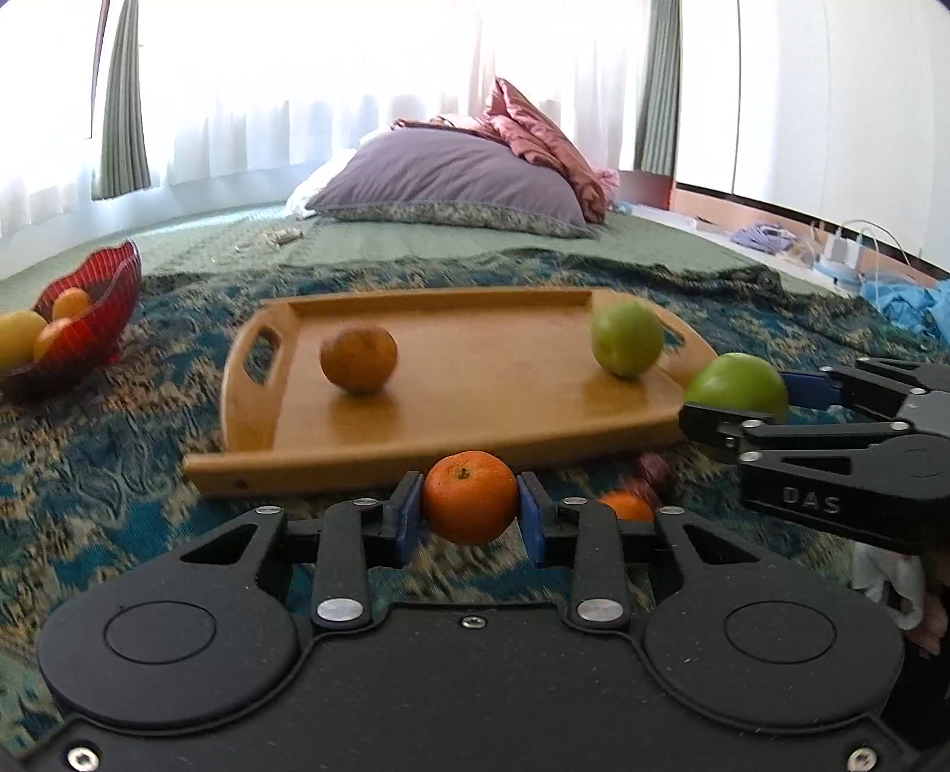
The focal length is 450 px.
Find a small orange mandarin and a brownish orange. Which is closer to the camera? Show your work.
Small orange mandarin: at (469, 496), depth ≈ 12.3 cm
Brownish orange: at (359, 358), depth ≈ 26.0 cm
Depths: 12.3 < 26.0
Closer to the camera: small orange mandarin
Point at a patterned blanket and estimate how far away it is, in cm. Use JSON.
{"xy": [119, 475], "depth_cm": 20.0}
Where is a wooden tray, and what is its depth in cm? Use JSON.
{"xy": [475, 416], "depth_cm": 27.5}
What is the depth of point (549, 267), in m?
0.629
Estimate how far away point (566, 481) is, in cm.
23.3
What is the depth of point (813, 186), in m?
0.929
